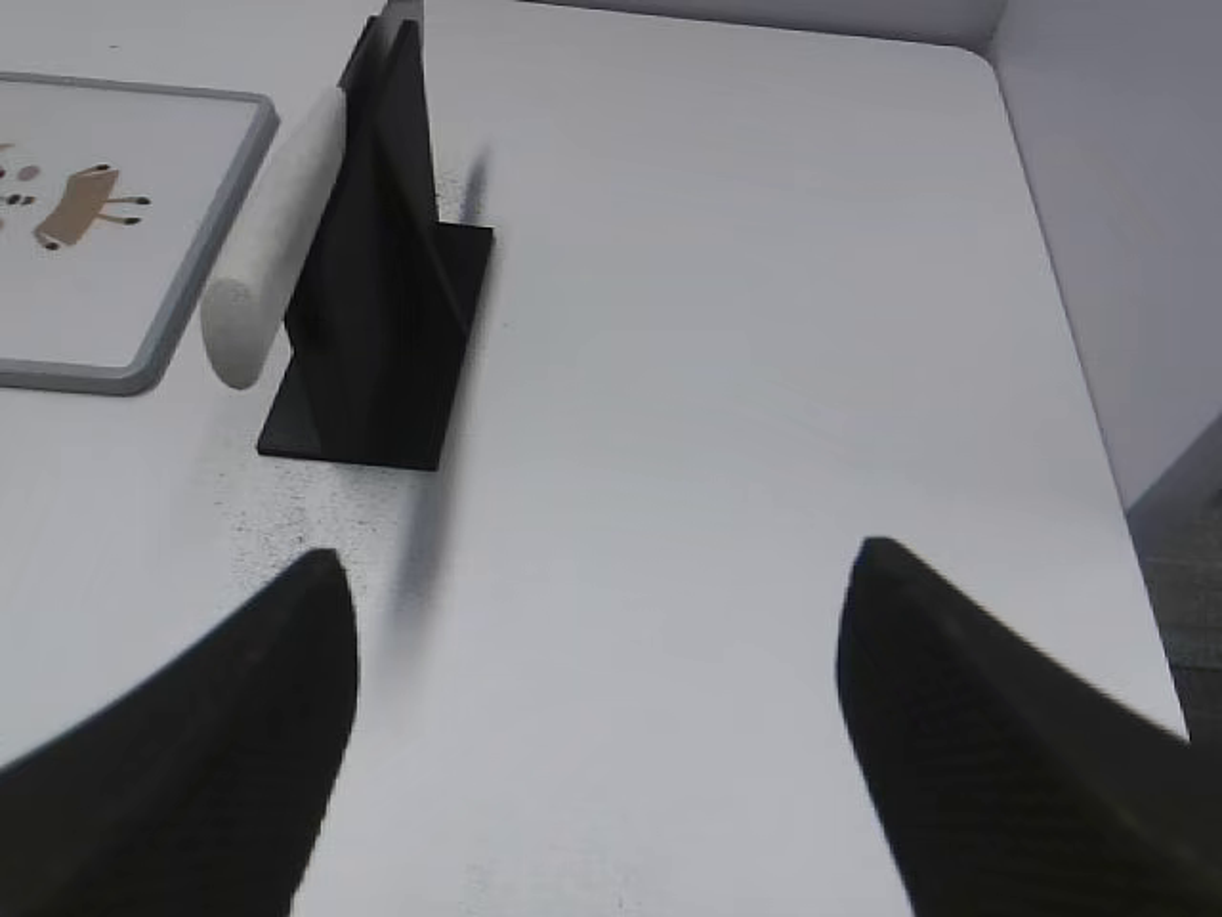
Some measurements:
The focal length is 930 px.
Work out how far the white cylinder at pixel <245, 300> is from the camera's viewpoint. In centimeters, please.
26.5

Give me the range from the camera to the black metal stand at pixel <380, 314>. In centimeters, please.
39.5

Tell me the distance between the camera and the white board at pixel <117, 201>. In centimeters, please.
49.5

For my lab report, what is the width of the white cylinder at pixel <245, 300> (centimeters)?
2.2

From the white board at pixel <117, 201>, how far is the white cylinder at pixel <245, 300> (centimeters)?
29.1

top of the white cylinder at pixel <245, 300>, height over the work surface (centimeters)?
15.2

